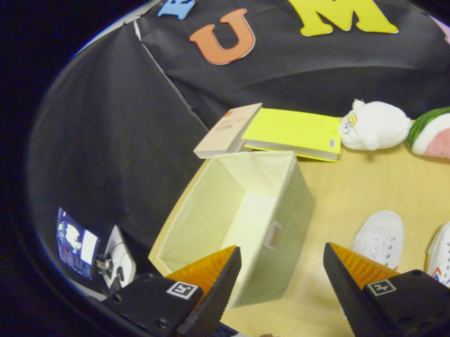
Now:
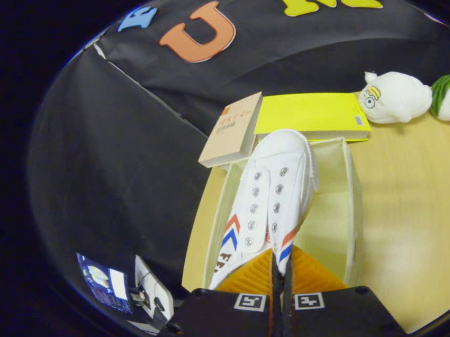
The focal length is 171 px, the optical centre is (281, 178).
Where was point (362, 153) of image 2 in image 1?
[327, 173]
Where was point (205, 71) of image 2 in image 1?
[221, 73]
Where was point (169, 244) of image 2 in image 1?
[148, 220]
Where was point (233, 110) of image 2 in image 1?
[234, 114]
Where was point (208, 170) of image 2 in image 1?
[201, 161]
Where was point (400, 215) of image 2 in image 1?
[341, 231]
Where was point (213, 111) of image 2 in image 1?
[219, 111]
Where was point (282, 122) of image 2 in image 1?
[265, 134]
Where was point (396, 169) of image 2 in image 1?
[352, 191]
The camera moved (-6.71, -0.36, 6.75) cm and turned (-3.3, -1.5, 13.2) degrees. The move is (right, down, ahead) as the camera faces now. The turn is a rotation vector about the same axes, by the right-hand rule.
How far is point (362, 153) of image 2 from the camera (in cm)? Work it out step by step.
Match in image 1: (327, 173)
Lens distortion: too large to triangulate
Depth ≈ 35.9 cm
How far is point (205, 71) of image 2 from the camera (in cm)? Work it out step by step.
Match in image 1: (221, 73)
Lens distortion: too large to triangulate
Depth ≈ 48.4 cm
